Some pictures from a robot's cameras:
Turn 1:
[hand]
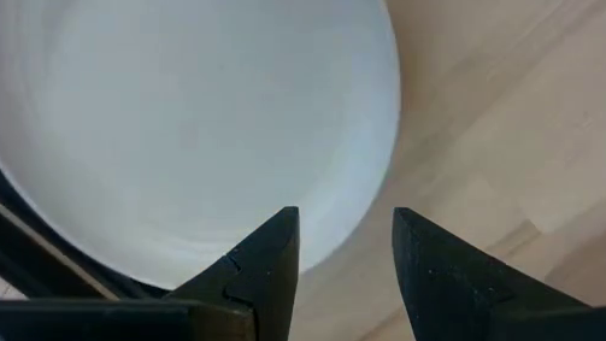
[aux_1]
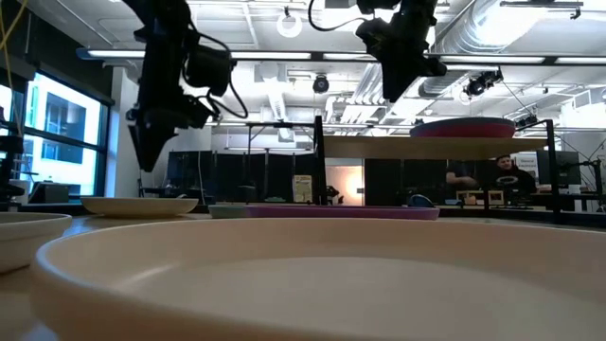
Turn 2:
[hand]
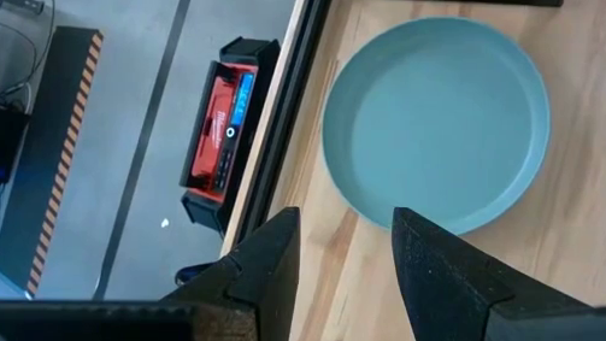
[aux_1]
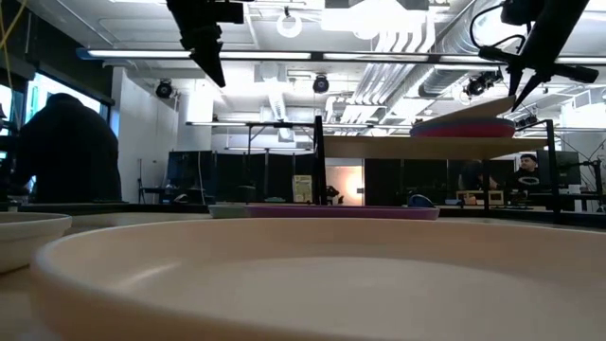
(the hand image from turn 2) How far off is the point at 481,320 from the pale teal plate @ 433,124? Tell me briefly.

My estimate is 290 mm.

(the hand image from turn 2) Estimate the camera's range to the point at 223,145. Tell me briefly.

Close to 1048 mm.

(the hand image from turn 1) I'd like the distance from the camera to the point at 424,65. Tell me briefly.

Close to 160 mm.

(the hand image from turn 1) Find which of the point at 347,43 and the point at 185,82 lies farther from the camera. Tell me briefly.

It would be the point at 185,82.

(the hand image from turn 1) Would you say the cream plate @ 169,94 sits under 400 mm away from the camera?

Yes

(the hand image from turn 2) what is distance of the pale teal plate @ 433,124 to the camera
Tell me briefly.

The pale teal plate @ 433,124 sits about 332 mm away.

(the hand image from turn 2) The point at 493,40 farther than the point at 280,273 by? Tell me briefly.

About 233 mm further away.

